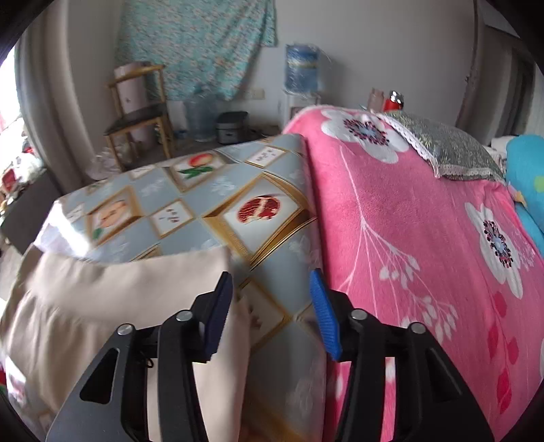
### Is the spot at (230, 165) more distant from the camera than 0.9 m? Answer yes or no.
no

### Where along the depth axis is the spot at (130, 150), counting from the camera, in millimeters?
1290

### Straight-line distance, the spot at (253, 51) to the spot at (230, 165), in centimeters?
144.3

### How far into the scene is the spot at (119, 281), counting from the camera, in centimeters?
19.4

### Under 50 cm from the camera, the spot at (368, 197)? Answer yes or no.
yes

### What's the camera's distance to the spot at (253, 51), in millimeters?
1186

